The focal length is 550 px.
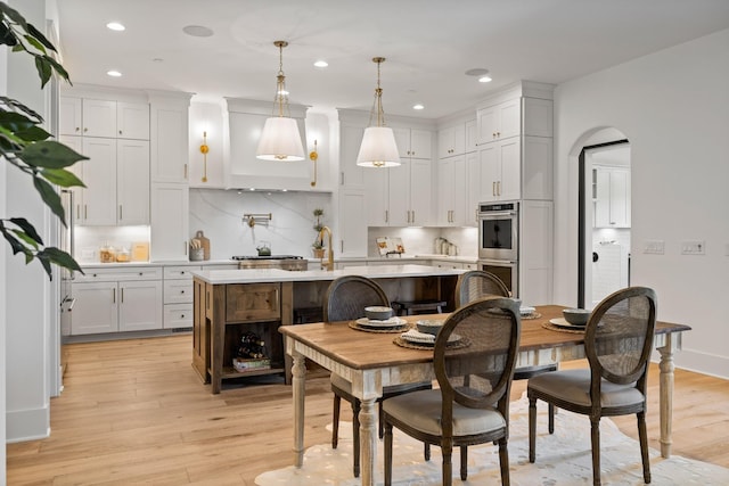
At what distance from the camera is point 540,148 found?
6.21 m

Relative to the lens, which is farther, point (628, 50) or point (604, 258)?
point (604, 258)

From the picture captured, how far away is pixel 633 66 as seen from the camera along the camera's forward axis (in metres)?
5.28

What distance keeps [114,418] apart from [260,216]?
4135 millimetres

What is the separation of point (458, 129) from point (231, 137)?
10.2ft

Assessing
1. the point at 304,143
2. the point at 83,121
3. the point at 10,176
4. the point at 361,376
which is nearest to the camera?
the point at 361,376

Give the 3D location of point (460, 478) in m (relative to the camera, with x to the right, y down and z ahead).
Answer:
(0.47, 1.14, 2.67)

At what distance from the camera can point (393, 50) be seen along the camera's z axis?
16.4 feet

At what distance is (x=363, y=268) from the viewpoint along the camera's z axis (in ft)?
17.4

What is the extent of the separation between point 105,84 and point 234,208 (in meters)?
2.09

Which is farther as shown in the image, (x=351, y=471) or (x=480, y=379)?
(x=351, y=471)

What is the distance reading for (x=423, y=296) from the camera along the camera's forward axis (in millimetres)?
4934

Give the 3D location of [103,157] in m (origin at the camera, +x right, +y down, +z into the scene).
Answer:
(-2.95, -0.96, 6.23)

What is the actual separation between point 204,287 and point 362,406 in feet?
8.43

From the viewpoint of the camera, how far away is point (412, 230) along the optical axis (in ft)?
27.8

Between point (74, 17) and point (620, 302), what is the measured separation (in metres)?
4.31

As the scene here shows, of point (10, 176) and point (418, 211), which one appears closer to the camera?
point (10, 176)

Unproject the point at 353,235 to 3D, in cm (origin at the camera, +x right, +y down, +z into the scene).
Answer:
(-15, -11, 759)

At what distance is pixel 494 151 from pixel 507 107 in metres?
0.53

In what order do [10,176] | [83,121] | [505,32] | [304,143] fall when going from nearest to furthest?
[10,176] < [505,32] < [83,121] < [304,143]

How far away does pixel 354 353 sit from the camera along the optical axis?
2236 mm

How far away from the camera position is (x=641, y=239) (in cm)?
522

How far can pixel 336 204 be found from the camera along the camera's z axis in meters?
7.53
